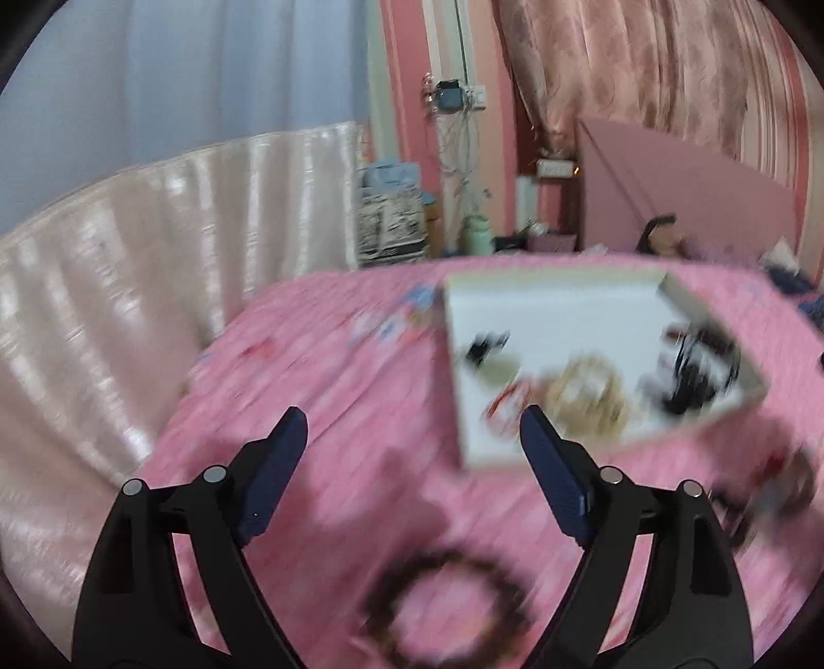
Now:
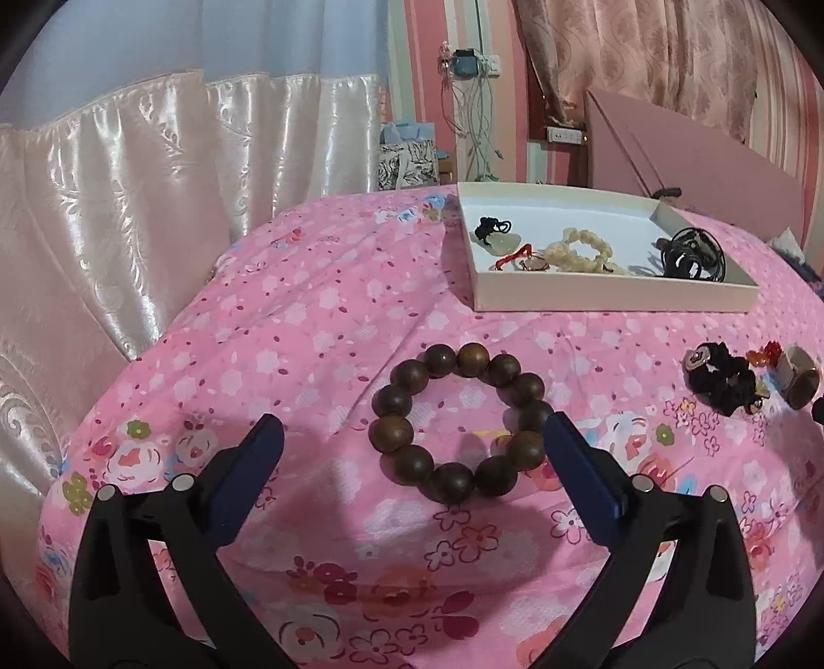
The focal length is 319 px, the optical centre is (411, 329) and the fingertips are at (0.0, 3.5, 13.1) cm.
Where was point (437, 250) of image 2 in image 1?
[423, 384]
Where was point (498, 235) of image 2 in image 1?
[493, 355]
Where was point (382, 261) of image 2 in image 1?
[360, 418]
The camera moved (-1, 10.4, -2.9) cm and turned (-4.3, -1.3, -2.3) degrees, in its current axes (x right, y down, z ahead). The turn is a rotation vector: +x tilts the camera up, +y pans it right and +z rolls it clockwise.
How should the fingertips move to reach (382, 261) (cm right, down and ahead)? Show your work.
Same point in image 1: (360, 418)
Lens distortion: small
With the camera's turn undone = (360, 418) rotated by (4.3, 1.3, 2.3) degrees = (365, 391)
Disparity in y = 391 - 261 = 130 px
Pixels from centre = 391 - 329 = 62 px
Depth = (focal length * move down - pixels from centre * move ahead) / disparity = (319 * 10.4 - 62 * (-2.9)) / 130 = (3317.6 - (-179.8)) / 130 = 3497.4 / 130 = 26.9 cm
Right of the camera = (x - centre x) * depth / focal length = (382 - 411) * 26.9 / 319 = -2.4 cm
Down from the camera = (y - centre y) * depth / focal length = (261 - 329) * 26.9 / 319 = -5.7 cm
Offset = (right, down, depth) - fingertips = (-2.4, -5.7, 26.9) - (0.0, 3.5, 13.1) = (-2.4, -9.2, 13.8) cm
Would the fingertips close on that exact spot? no
